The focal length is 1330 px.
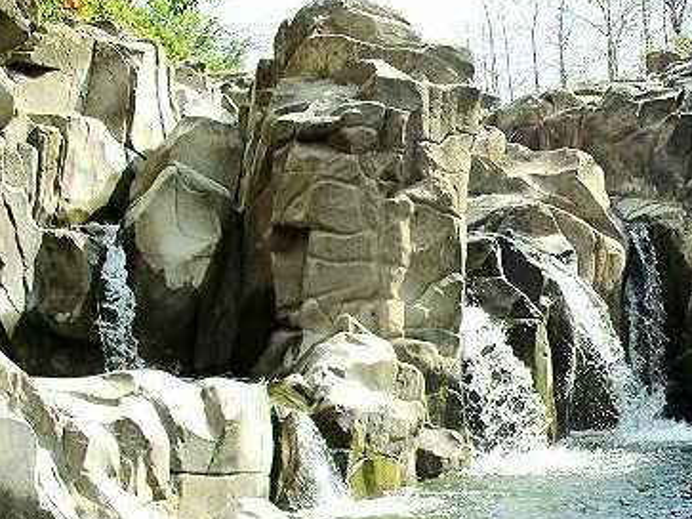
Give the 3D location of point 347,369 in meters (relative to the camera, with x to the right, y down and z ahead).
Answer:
(0.03, 1.62, 19.75)

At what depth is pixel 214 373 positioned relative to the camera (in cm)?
2329

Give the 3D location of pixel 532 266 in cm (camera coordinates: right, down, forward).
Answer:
(385, 13, 2737)

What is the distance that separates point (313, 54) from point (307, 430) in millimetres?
10817

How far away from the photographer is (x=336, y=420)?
60.3ft

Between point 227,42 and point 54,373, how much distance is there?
3853cm

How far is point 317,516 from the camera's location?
16.5m

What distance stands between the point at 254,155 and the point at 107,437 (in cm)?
1114

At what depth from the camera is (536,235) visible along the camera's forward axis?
100 ft

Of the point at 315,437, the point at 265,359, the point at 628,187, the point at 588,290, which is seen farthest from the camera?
the point at 628,187

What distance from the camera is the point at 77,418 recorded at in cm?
1384

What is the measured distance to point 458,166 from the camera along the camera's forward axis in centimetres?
2542

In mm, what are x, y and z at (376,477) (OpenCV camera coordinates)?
(427, 3104, 18879)

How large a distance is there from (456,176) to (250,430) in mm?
10090

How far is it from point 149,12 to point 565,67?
3067 centimetres

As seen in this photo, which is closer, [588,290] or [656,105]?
[588,290]

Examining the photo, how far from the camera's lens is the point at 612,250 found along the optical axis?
3164 centimetres

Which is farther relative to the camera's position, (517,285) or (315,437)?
(517,285)

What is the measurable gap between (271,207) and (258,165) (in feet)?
3.37

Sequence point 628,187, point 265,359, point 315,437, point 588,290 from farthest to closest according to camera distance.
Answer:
point 628,187
point 588,290
point 265,359
point 315,437

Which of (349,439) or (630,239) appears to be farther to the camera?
(630,239)

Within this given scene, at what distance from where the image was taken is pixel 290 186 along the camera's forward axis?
2285 centimetres

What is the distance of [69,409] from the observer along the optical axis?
14153mm
